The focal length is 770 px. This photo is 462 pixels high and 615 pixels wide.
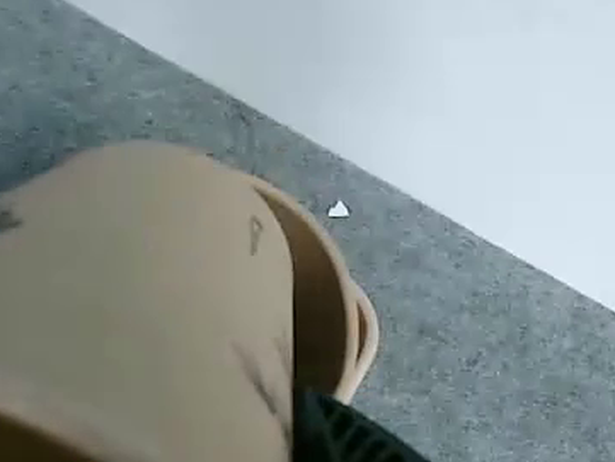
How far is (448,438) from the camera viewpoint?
0.338m

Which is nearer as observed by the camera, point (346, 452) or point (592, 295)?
point (346, 452)

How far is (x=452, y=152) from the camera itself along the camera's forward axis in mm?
375

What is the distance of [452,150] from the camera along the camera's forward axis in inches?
14.74

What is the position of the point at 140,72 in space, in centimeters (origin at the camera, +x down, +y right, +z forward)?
(-8.6, -9.0, 42.5)

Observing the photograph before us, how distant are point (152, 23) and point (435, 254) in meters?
0.196

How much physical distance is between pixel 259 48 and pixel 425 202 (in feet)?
0.383

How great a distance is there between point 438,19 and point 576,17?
59 mm

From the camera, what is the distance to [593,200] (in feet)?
1.150

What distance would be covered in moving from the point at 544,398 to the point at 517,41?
164mm

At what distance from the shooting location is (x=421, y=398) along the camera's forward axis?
34.7 centimetres

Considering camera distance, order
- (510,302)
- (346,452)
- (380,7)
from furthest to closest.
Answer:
(510,302) → (380,7) → (346,452)

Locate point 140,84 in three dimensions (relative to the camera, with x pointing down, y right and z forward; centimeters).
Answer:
(-7.8, -8.9, 42.0)

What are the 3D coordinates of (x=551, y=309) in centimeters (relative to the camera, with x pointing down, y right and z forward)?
(4.0, 12.4, 38.4)

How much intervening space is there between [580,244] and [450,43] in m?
0.120

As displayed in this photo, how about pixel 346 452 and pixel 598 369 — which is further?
pixel 598 369

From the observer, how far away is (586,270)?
1.251 feet

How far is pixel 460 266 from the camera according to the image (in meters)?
0.390

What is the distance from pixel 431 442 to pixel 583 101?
16.0 centimetres

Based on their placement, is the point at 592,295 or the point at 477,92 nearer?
the point at 477,92

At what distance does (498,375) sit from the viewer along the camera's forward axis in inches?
14.14

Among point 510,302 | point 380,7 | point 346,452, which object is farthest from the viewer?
point 510,302

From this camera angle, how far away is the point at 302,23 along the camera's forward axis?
36.7 centimetres
